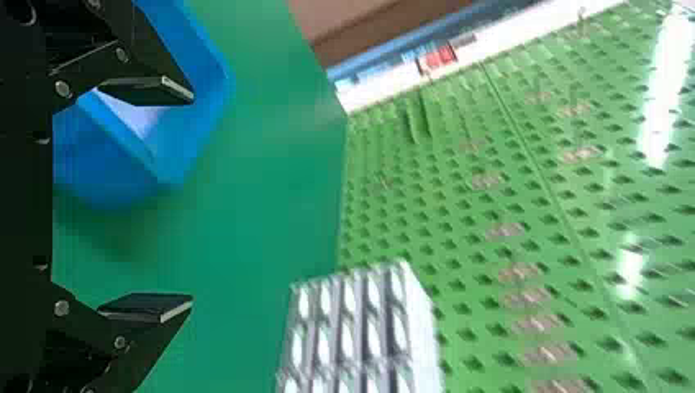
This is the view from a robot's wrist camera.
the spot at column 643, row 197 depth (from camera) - 25.2 in
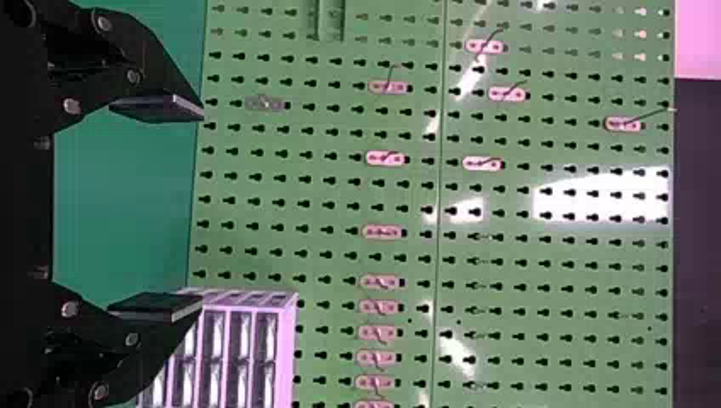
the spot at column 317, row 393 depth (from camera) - 28.6 in
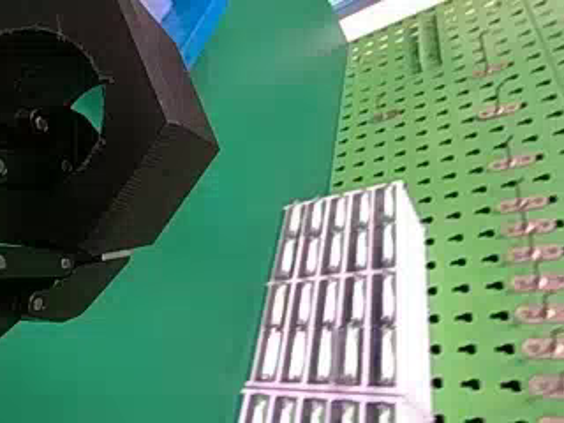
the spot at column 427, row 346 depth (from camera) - 22.8 in
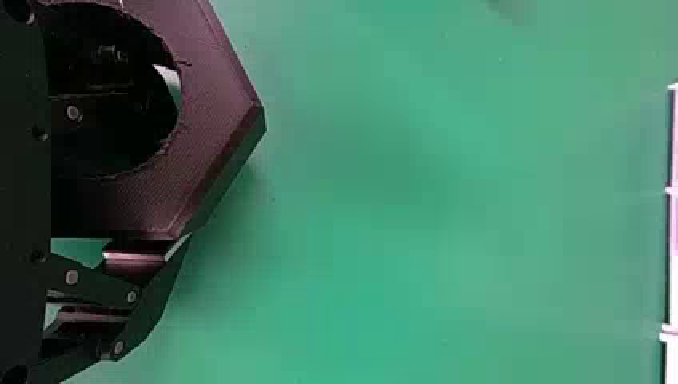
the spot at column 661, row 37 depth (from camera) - 17.3 in
